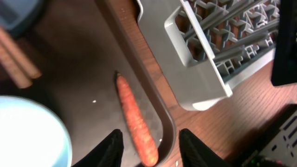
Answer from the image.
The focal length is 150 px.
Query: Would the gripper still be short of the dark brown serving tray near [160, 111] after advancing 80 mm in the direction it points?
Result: yes
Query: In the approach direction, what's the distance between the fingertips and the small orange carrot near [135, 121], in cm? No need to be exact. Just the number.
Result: 8
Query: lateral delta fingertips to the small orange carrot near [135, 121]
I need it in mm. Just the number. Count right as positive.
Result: -17
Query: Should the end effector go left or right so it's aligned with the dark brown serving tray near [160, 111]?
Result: right
